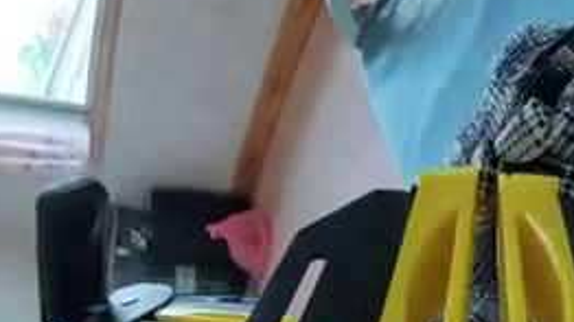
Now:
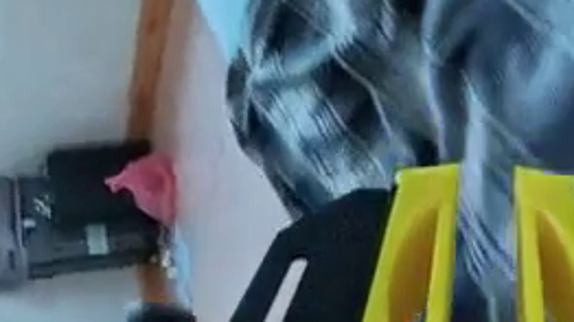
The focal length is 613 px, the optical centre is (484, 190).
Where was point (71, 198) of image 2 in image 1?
[168, 236]
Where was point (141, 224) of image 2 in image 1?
[231, 273]
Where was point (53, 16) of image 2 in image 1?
[183, 63]
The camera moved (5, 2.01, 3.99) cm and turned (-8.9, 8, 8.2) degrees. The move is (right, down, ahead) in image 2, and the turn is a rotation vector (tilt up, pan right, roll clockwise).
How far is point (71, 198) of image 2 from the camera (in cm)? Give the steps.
Same point in image 1: (168, 236)
Lens distortion: too large to triangulate
Depth by eye: about 255.6 cm
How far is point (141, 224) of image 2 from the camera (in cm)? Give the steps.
Same point in image 1: (231, 273)
Lens distortion: too large to triangulate
Depth by eye: about 277.3 cm
